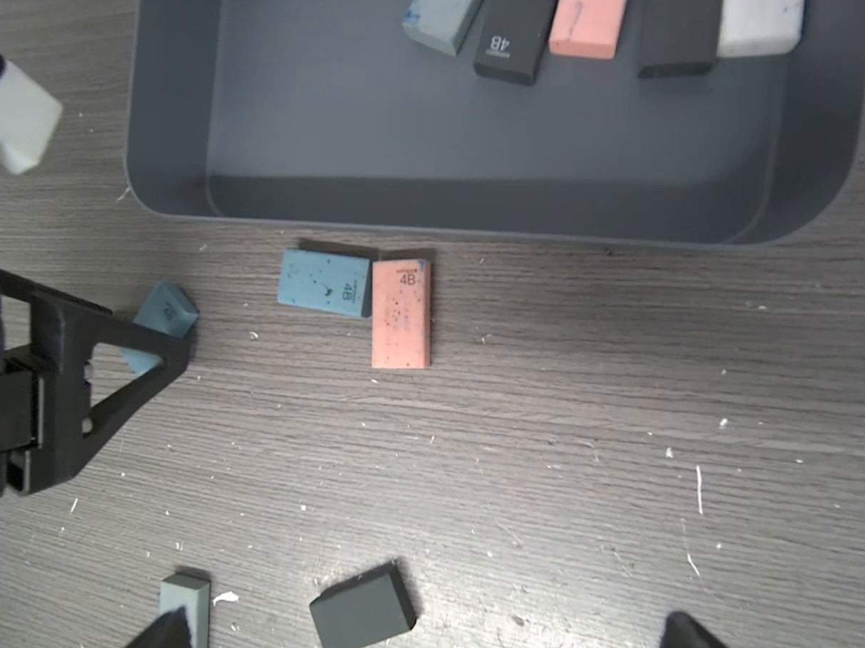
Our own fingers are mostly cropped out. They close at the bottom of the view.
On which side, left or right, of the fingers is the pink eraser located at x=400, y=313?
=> left
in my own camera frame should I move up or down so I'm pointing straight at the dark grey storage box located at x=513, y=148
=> up
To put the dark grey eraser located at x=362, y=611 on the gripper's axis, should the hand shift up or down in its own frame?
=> down
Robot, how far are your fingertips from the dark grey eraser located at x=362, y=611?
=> 5.2 inches
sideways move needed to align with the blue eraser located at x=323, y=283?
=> left 2.1 inches
